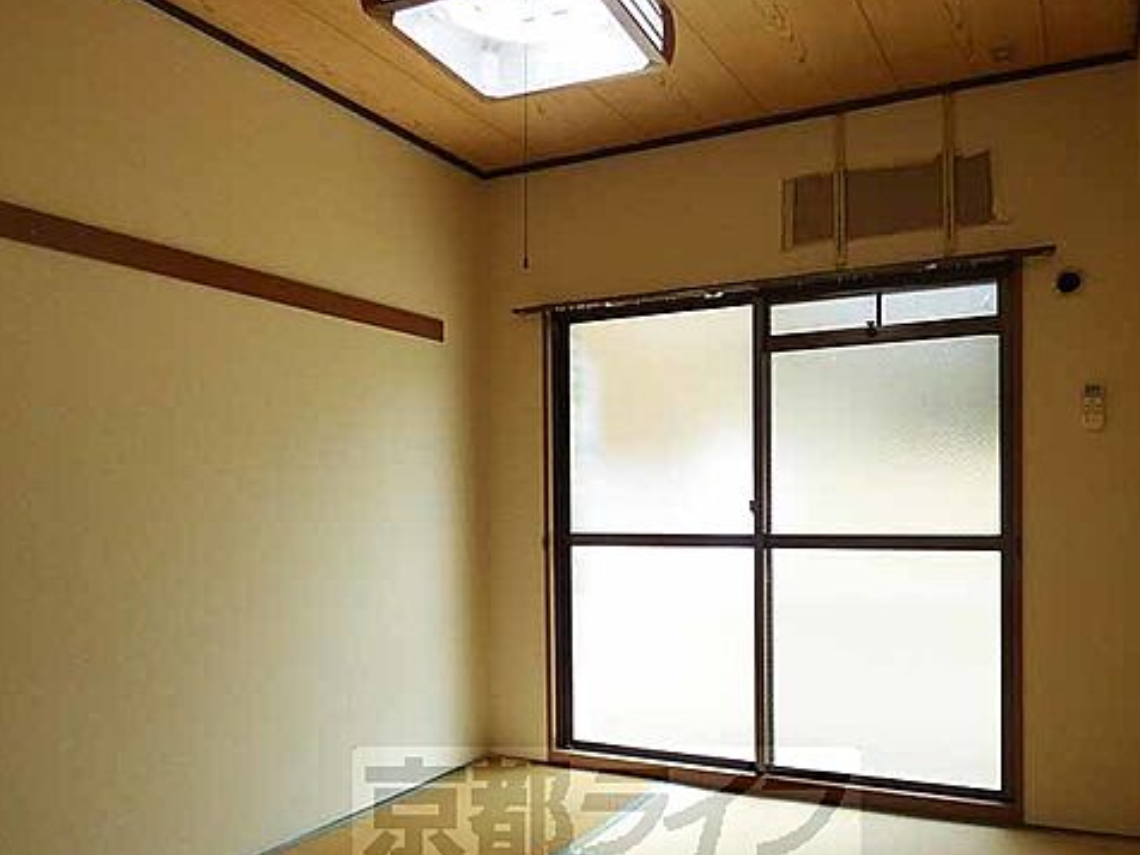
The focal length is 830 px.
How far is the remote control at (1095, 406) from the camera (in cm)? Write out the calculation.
Opposite edges: (1093, 382), (1094, 431)
Actual size across the line of sight ≈ 15.9 cm
Apparent size = √((1094 - 1093)² + (431 - 382)²) = 49 px
Distance from the camera = focal length × actual size / apparent size = 830 × 15.9 / 49 = 269.3 cm
